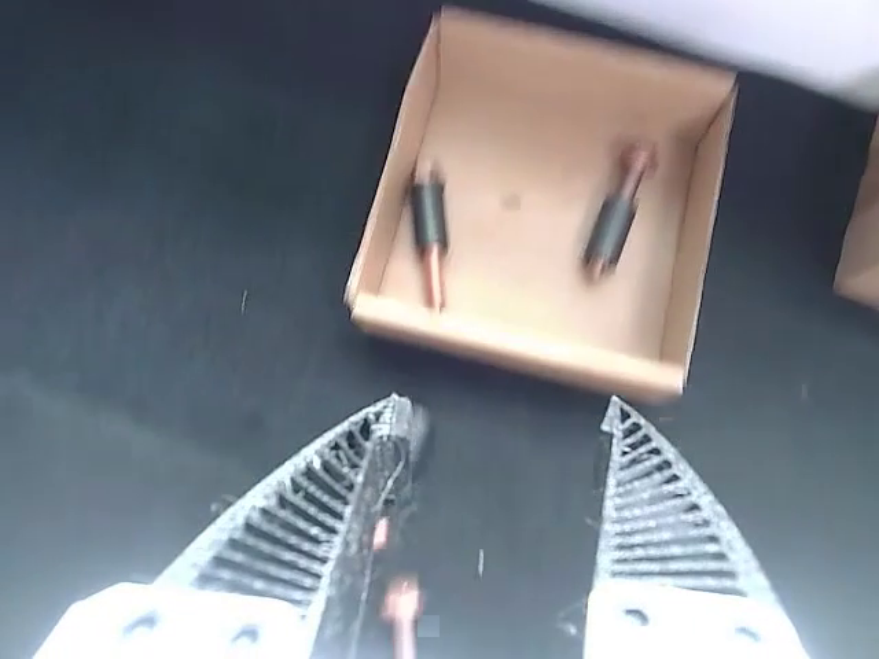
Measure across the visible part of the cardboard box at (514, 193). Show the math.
Actual size ≈ 16.3 cm
Edges: (386, 161), (708, 242)
Size in pixels = sqrt((708 - 386)^2 + (242 - 161)^2) = 332 px
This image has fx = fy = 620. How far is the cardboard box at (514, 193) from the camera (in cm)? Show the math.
Distance from the camera = focal length * actual size / size in pixels = 620 * 16.3 / 332 = 30.4 cm
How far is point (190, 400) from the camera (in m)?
0.32
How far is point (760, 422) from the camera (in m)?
0.32
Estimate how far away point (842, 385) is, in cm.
31.8
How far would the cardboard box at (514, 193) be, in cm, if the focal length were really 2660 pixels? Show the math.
Distance from the camera = focal length * actual size / size in pixels = 2660 * 16.3 / 332 = 130.6 cm
